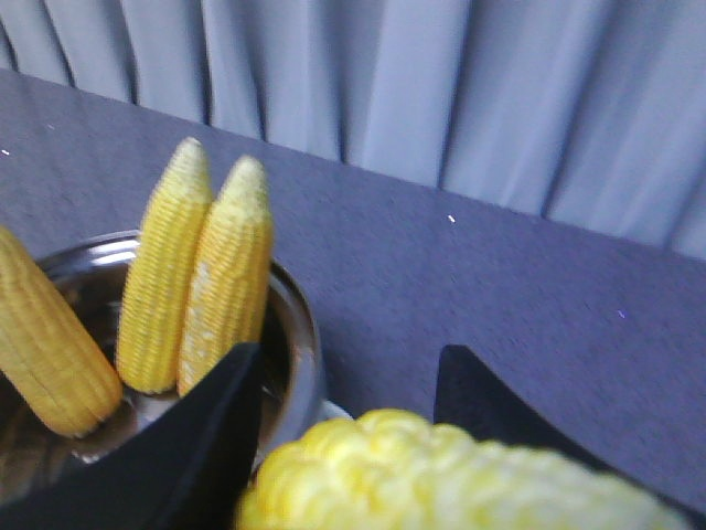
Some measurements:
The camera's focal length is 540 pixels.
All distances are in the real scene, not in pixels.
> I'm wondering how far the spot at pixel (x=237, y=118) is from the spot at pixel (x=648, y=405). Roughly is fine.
Approximately 22 in
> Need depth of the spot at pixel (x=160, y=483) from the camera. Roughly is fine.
Approximately 3 in
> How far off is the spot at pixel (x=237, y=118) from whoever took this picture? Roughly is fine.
Approximately 28 in
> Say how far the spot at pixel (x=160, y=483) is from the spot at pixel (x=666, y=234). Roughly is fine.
Approximately 24 in
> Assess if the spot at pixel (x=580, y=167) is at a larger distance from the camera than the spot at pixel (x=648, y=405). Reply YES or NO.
YES
